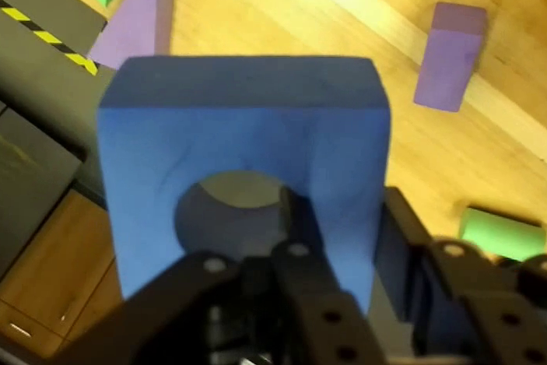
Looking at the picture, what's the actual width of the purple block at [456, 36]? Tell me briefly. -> About 3.7 centimeters, judging by the image.
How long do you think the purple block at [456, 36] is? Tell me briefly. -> I'd guess 8.1 centimeters.
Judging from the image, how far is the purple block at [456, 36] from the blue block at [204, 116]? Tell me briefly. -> Roughly 32.8 centimeters in a straight line.
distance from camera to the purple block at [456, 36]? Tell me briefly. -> The depth is 41.6 centimeters.
